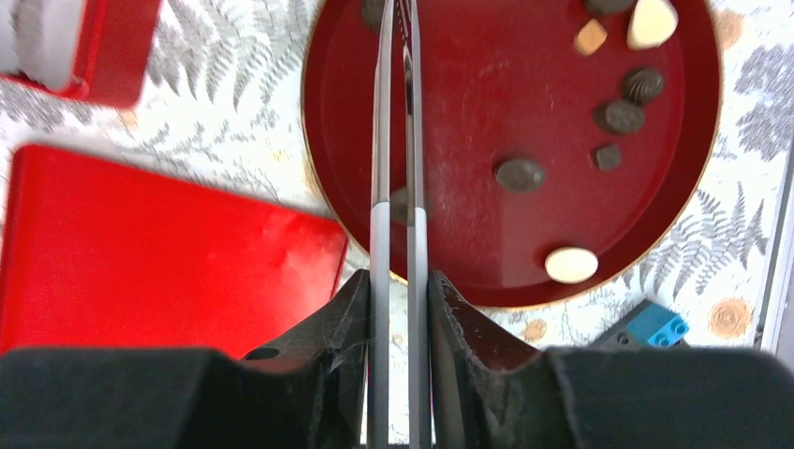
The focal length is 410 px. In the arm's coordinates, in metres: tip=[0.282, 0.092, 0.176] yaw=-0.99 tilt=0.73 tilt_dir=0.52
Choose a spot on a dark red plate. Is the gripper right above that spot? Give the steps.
Dark red plate: at (517, 91)
Where the gripper would land: (390, 223)
Error right in the picture ≈ 0.097 m
Error up in the picture ≈ 0.098 m
Picture right, in the arm's axes = (cos(yaw), sin(yaw)) = (cos(-0.99), sin(-0.99)) = (0.549, -0.836)
Picture up, in the arm's axes = (-sin(yaw), cos(yaw)) = (0.836, 0.549)
Move = error right · picture right + error up · picture up = 0.097 · (0.549, -0.836) + 0.098 · (0.836, 0.549) = (0.135, -0.027) m
Goal = tip + move = (0.282, 0.092) + (0.135, -0.027) = (0.417, 0.065) m
Distance to move = √(0.135² + (-0.027)²) = 0.138 m
Lined up (within 0.02 m)? 0.138 ≥ 0.02, so no
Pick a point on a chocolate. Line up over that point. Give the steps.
Chocolate: at (643, 79)
Where the gripper would land: (390, 223)
Error right in the picture ≈ 0.186 m
Error up in the picture ≈ 0.104 m
Picture right, in the arm's axes = (cos(yaw), sin(yaw)) = (cos(-0.99), sin(-0.99)) = (0.549, -0.836)
Picture up, in the arm's axes = (-sin(yaw), cos(yaw)) = (0.836, 0.549)
Move = error right · picture right + error up · picture up = 0.186 · (0.549, -0.836) + 0.104 · (0.836, 0.549) = (0.189, -0.098) m
Goal = tip + move = (0.282, 0.092) + (0.189, -0.098) = (0.471, -0.006) m
Distance to move = √(0.189² + (-0.098)²) = 0.213 m
Already lined up (within 0.02 m)? 0.213 ≥ 0.02, so no
